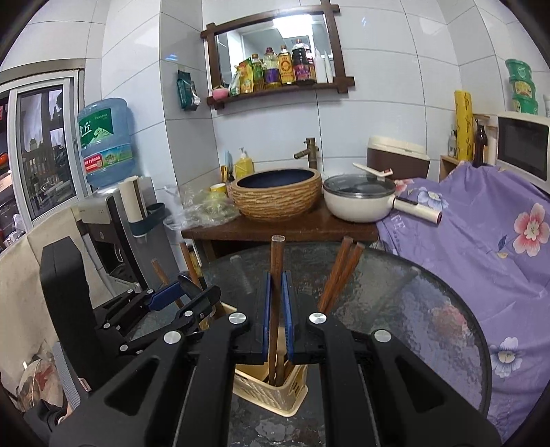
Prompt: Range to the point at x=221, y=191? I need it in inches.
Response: 40.7 in

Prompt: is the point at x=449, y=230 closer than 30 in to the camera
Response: Yep

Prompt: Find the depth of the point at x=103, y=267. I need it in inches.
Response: 32.6 in

